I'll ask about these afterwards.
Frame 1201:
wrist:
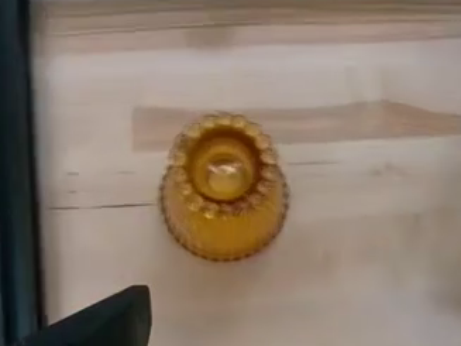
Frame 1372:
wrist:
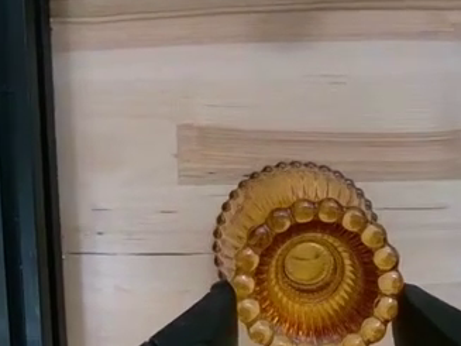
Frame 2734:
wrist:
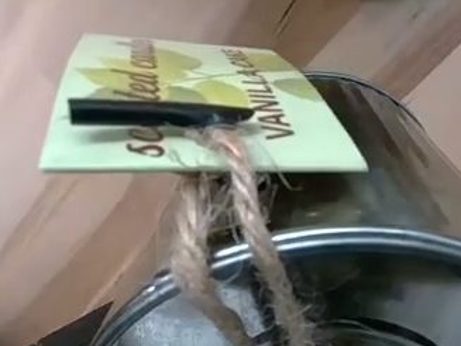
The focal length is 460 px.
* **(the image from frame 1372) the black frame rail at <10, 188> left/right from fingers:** Left by 110 millimetres.
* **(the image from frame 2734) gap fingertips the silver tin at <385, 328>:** 35 millimetres.
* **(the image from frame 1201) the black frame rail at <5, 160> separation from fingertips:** 192 millimetres.
